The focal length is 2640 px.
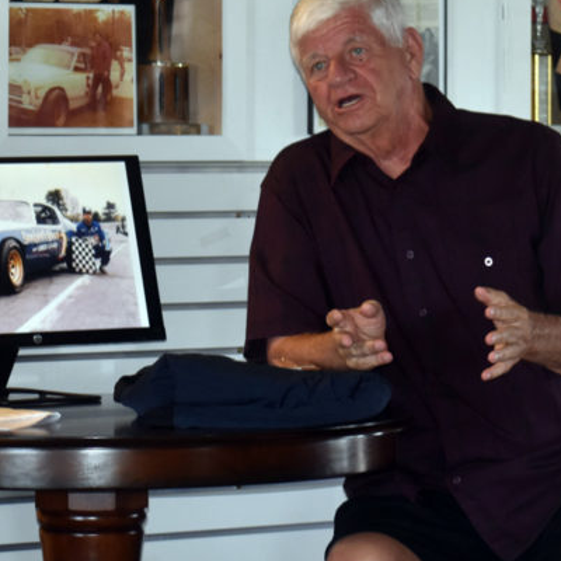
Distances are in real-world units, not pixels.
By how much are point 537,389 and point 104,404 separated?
2.58 ft

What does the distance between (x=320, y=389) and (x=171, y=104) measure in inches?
75.0

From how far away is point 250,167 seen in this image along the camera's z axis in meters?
5.86

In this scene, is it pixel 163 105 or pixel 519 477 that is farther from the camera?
pixel 163 105

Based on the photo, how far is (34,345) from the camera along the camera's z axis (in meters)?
4.72

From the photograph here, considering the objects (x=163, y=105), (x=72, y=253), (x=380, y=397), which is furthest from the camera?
(x=163, y=105)

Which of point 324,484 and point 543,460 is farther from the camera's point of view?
point 324,484

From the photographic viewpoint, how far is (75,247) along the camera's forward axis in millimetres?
4867

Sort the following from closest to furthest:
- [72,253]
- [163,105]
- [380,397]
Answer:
[380,397] → [72,253] → [163,105]

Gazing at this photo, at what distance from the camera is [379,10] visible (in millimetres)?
4995

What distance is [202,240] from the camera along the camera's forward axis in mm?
5807

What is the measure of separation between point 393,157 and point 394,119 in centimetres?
7

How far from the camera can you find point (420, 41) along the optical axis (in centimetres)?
515

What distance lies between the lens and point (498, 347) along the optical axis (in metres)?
4.19

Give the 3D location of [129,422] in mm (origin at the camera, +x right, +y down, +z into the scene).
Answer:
(-237, 224, 4162)

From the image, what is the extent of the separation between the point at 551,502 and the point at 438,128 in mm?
815

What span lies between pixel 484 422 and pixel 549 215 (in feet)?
1.31

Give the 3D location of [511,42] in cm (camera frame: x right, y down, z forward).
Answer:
(53, -55, 612)

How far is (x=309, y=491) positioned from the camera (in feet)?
19.5

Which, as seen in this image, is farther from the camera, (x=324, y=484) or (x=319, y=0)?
(x=324, y=484)

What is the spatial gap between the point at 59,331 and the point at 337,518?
0.61 meters

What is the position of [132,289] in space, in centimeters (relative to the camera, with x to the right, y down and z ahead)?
(-27, 2, 489)

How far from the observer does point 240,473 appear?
3785 mm
